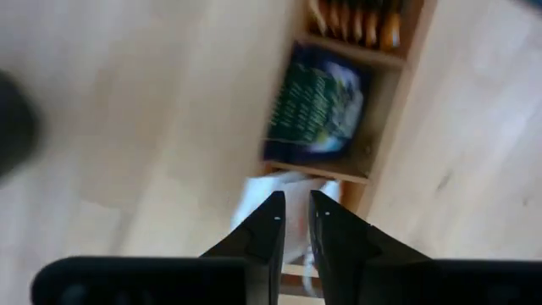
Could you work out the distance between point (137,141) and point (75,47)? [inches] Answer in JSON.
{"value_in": 2.9}
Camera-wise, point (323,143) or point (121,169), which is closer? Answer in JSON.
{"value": "point (323,143)"}
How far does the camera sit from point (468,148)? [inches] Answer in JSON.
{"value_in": 9.3}
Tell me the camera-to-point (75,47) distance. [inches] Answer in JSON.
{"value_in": 7.3}
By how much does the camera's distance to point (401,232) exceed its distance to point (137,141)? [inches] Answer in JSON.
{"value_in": 1.8}
